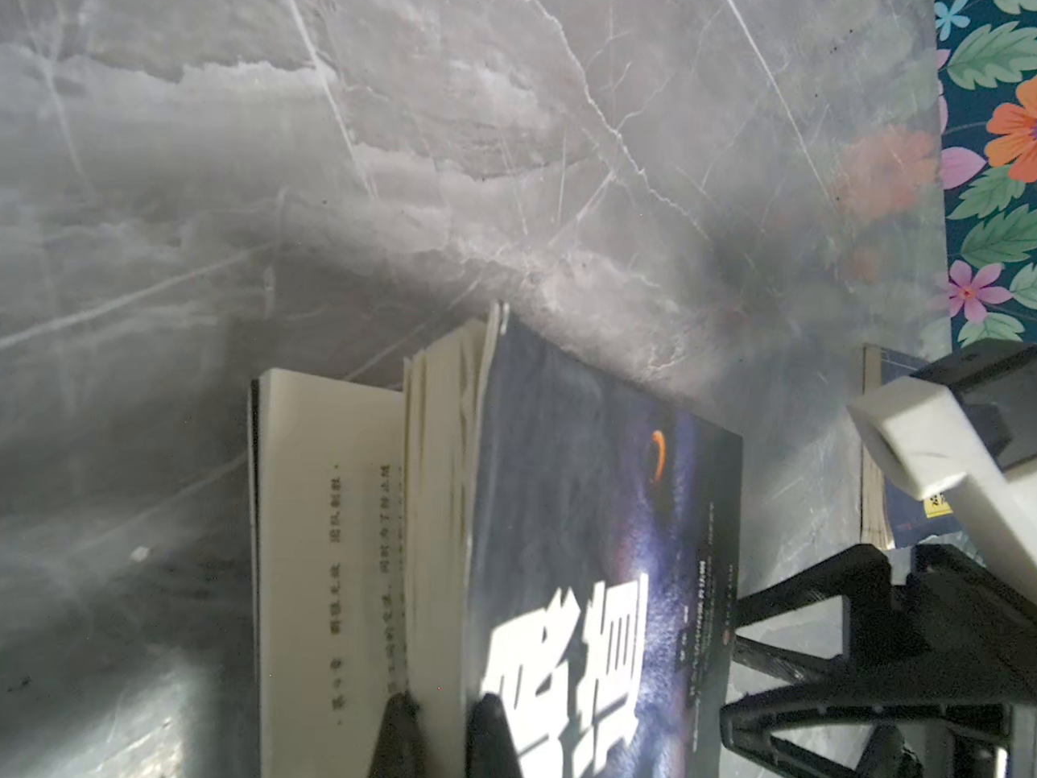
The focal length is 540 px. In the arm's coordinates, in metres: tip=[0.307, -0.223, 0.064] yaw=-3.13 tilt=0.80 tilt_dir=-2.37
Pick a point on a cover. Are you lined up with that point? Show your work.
Cover: pixel (603, 586)
Going straight down, the gripper lands at: (319, 646)
Gap right in the image: about 0.060 m
Gap up in the image: about 0.012 m
Image right, in the arm's axes = (cos(yaw), sin(yaw)) = (cos(-3.13), sin(-3.13)) = (-1.000, -0.012)
Image up, in the arm's axes = (-sin(yaw), cos(yaw)) = (0.012, -1.000)
Move = gap right * image right + gap up * image up = 0.060 * (-1.000, -0.012) + 0.012 * (0.012, -1.000) = (-0.060, -0.013) m
Goal = tip + move = (0.307, -0.223) + (-0.060, -0.013) = (0.247, -0.236) m
Distance to move = sqrt((-0.060)^2 + (-0.013)^2) = 0.061 m
Lined up (within 0.02 m)? 0.061 >= 0.02, so no
